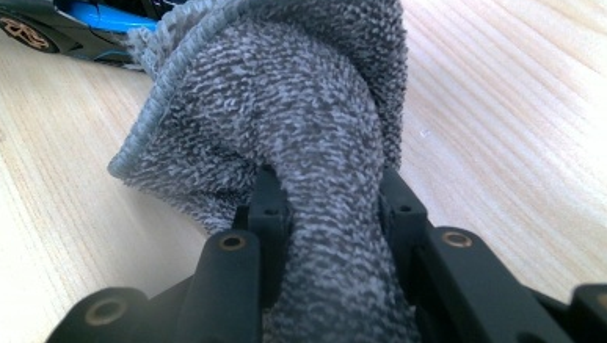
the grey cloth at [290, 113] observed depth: 8.3 cm
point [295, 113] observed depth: 8.2 cm
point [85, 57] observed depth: 13.4 cm
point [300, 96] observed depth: 8.3 cm
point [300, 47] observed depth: 8.5 cm
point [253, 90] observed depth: 8.3 cm
